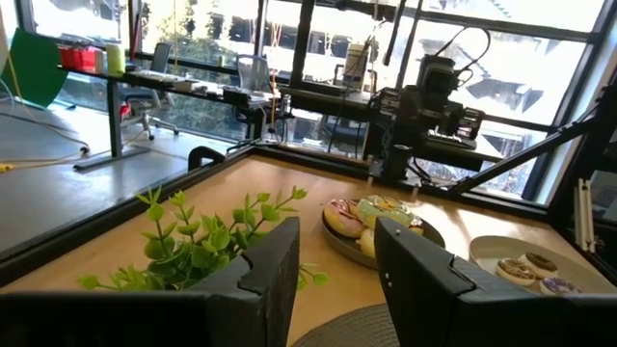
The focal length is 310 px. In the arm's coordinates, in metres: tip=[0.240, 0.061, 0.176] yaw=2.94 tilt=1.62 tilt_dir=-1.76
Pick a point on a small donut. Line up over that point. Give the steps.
Small donut: pixel (343, 222)
Where the gripper would land: below the image
Error right in the image ~ 0.063 m
Error up in the image ~ 0.335 m
Image right, in the arm's axes = (cos(yaw), sin(yaw)) = (cos(2.94), sin(2.94)) = (-0.980, 0.200)
Image up, in the arm's axes = (-sin(yaw), cos(yaw)) = (-0.200, -0.980)
Move = error right * image right + error up * image up = 0.063 * (-0.980, 0.200) + 0.335 * (-0.200, -0.980) = (-0.129, -0.316) m
New position = tip + move = (0.240, 0.061) + (-0.129, -0.316) = (0.111, -0.255) m
Distance to move = sqrt((-0.129)**2 + (-0.316)**2) = 0.341 m
Lined up before moving (within 0.02 m)? 0.341 >= 0.02, so no
